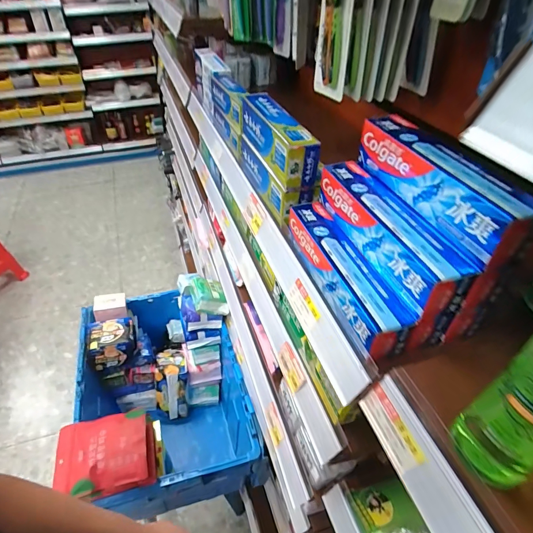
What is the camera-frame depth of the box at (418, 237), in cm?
36.1
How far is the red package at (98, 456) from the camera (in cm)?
77.3
